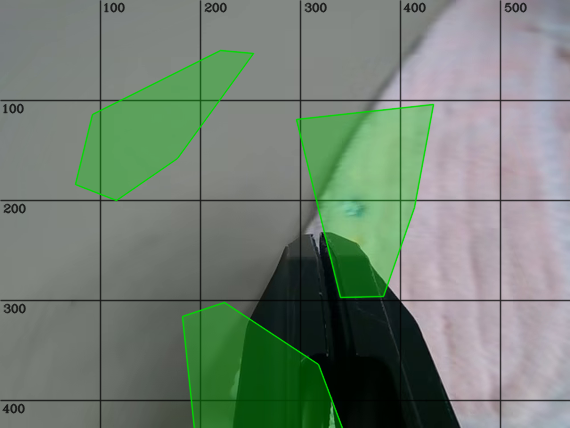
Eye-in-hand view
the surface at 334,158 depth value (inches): 7.1
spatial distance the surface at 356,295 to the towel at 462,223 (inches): 4.0
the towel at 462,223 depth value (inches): 5.9
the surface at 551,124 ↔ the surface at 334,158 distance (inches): 4.4
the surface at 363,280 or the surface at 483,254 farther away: surface at 483,254
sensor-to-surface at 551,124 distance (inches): 7.0
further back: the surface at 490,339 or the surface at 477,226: surface at 477,226
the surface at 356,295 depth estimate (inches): 2.7
